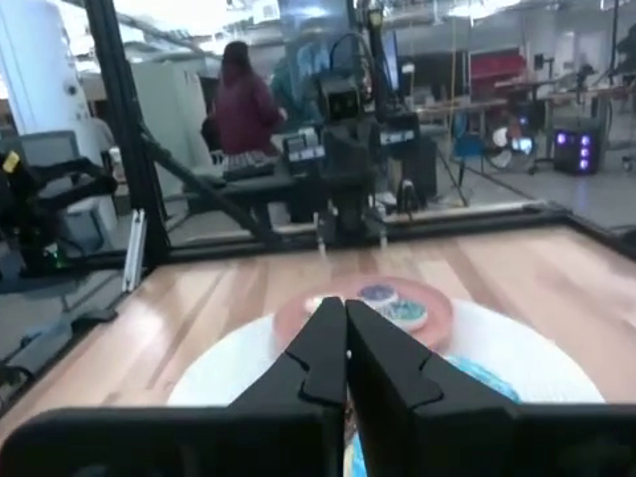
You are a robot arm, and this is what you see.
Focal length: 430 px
Prompt: What's the camera's distance to the surface at <355, 326>?
Response: 9 centimetres

Prompt: camera to the surface at <412, 374> distance pls
Response: 7 centimetres

Prompt: Let me know the depth of the surface at <602, 155>.
Response: 365 centimetres

